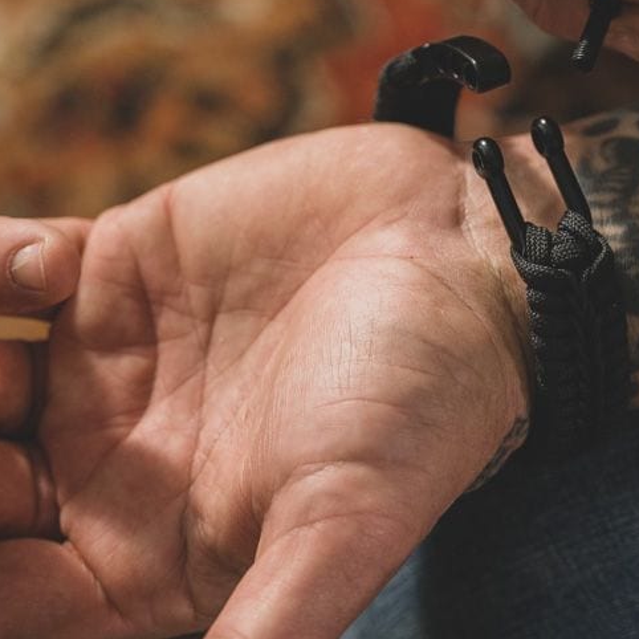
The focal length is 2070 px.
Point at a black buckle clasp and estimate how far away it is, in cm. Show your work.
Position in the image: (436, 81)
Endpoints: (373, 110), (501, 53)
Size in pixels = √((501 - 373)² + (110 - 53)²) = 140 px
Physical size ≈ 3.0 cm
Depth = focal length · physical size / size in pixels = 2070 · 3.0 / 140 = 44.4 cm
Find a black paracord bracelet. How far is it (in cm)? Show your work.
Position in the image: (537, 252)
Endpoints: (438, 41), (609, 419)
Size in pixels = √((609 - 438)² + (419 - 41)²) = 415 px
Physical size ≈ 8.2 cm
Depth = focal length · physical size / size in pixels = 2070 · 8.2 / 415 = 40.9 cm
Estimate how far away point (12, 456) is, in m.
0.42
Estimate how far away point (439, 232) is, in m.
0.42
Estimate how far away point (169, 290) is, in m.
0.43
